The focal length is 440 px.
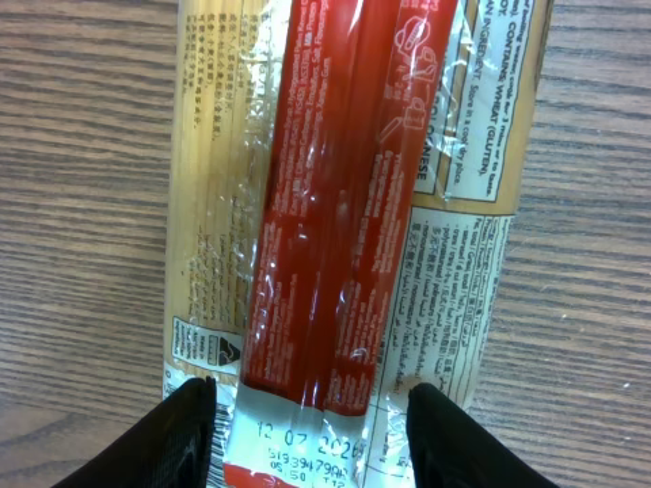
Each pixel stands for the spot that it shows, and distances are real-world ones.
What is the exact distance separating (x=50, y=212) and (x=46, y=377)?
0.194 feet

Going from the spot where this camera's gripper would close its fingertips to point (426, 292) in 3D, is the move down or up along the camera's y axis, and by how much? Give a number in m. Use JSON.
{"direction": "up", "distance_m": 0.024}

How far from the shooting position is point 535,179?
117 millimetres

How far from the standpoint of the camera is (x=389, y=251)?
3.41 inches

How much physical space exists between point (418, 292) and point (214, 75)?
0.063 metres

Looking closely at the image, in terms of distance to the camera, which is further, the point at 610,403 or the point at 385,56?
the point at 610,403

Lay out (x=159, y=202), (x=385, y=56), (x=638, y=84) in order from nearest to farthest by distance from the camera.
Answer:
1. (x=385, y=56)
2. (x=638, y=84)
3. (x=159, y=202)

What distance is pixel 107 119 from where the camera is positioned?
12.9 cm

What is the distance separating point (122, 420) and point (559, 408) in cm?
14.0

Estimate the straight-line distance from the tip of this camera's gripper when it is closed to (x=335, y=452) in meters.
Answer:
0.013

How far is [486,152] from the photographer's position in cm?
8.9

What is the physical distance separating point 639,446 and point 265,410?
0.360 feet

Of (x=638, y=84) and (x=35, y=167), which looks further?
(x=35, y=167)

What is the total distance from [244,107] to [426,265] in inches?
1.99

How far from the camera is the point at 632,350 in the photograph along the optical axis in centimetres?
12.3

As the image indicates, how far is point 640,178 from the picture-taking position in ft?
0.375

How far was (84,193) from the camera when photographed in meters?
0.134

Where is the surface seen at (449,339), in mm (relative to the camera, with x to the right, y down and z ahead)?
(27, 21, 97)

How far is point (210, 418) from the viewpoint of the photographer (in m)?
0.096

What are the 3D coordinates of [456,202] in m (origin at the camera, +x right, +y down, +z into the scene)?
(0.026, -0.008, 0.090)

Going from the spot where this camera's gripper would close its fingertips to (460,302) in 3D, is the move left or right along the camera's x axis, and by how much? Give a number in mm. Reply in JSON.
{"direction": "right", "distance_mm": 32}

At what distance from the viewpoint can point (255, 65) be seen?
0.090 metres

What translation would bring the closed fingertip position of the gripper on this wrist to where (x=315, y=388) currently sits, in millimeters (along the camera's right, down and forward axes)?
(1, -4, -1)

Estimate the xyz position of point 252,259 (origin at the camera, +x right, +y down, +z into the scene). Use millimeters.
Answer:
(-16, 4, 99)

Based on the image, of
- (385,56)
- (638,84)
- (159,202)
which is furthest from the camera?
(159,202)

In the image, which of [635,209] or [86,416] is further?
[86,416]
